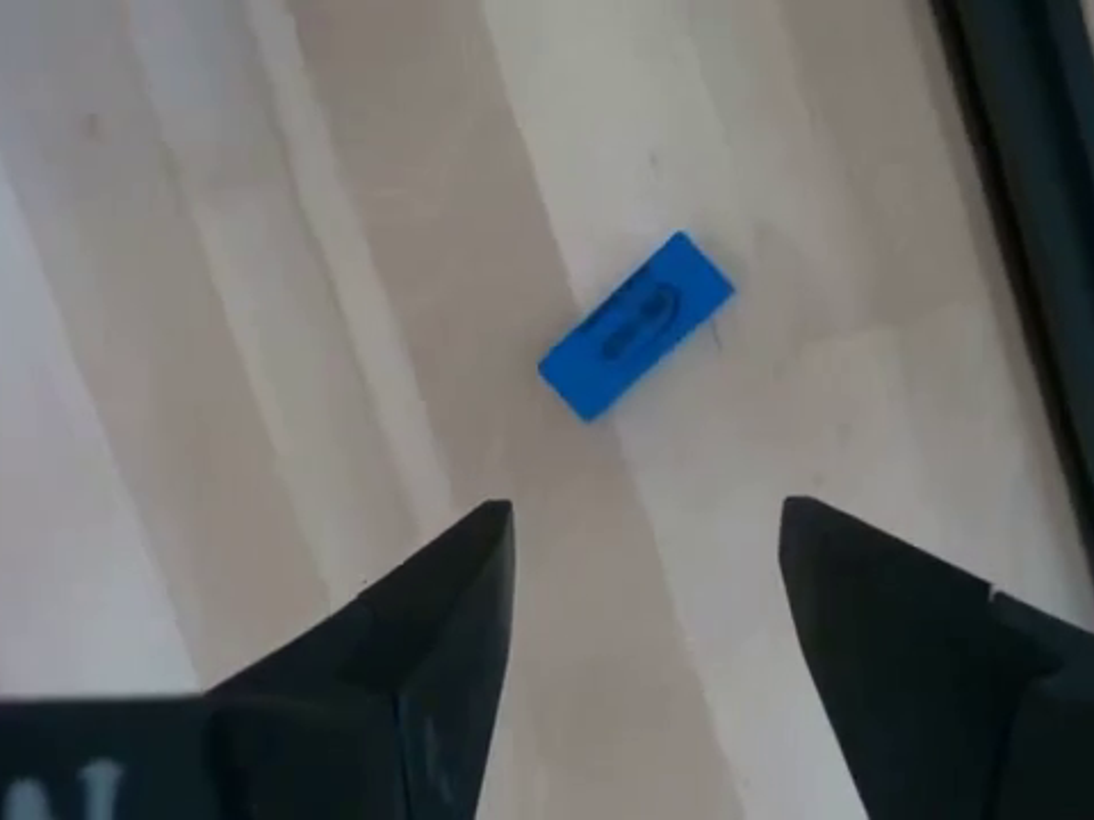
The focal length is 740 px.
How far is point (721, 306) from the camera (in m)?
0.18
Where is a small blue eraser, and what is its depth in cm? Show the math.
Position in the image: (673, 292)
Endpoints: (563, 395), (708, 260)
Span in pixels = sqrt((708 - 563)^2 + (395 - 260)^2) = 198 px
Actual span ≈ 4.8 cm
Depth = focal length * actual span / span in pixels = 740 * 4.8 / 198 = 17.9 cm
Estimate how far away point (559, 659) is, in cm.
19.8
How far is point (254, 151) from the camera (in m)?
0.19
